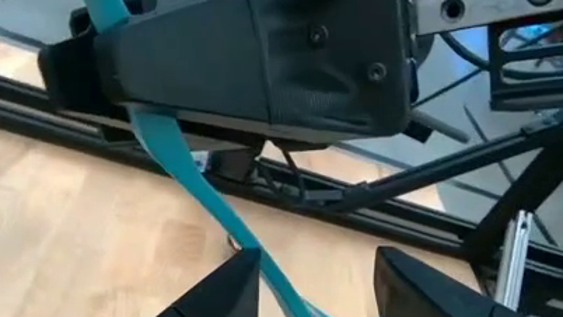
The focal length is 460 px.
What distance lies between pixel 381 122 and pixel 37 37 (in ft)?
8.355

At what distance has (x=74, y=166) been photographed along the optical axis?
492 mm

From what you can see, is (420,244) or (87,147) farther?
(420,244)

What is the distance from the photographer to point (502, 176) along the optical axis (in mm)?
3117

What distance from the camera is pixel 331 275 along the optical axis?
1.672ft

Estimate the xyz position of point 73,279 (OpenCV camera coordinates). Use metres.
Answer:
(-0.181, 0.105, 0.384)

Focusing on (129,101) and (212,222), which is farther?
(212,222)

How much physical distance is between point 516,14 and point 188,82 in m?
0.089

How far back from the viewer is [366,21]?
0.118m

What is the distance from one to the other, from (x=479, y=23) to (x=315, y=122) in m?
0.055

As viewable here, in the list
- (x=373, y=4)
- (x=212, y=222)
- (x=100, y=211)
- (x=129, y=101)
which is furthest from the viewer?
(x=212, y=222)

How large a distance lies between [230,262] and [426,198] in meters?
0.670

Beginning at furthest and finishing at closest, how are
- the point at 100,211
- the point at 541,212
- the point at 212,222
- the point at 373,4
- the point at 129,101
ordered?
1. the point at 541,212
2. the point at 212,222
3. the point at 100,211
4. the point at 373,4
5. the point at 129,101

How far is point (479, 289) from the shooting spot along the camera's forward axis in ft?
1.956

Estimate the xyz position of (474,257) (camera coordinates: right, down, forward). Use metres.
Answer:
(0.267, 0.138, 0.629)

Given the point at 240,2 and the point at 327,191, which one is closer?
the point at 240,2

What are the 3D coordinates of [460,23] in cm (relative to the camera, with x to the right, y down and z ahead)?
(4.9, -3.7, 12.8)

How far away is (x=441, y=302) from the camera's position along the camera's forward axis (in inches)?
2.93

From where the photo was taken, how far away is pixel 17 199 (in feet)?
1.401

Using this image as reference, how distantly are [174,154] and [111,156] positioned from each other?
0.450 meters

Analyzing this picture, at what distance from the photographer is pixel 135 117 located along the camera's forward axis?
0.323ft

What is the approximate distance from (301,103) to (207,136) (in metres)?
0.030

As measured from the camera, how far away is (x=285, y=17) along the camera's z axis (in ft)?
0.350
